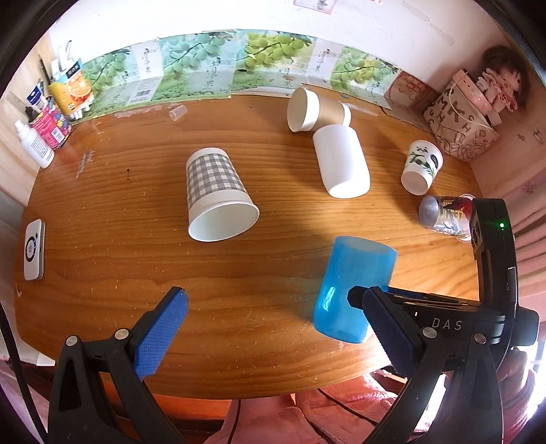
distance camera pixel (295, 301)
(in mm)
~219 millimetres
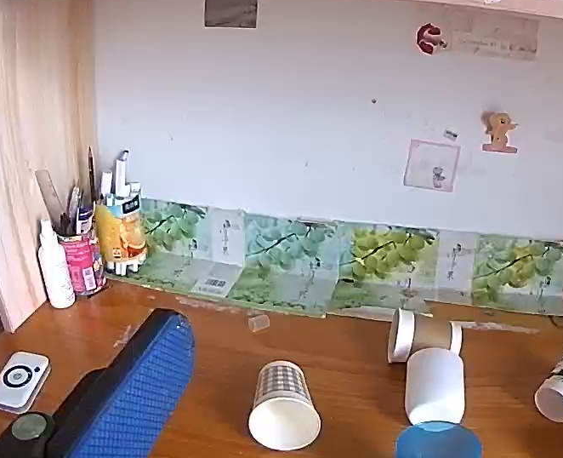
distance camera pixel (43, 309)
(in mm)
~720 millimetres
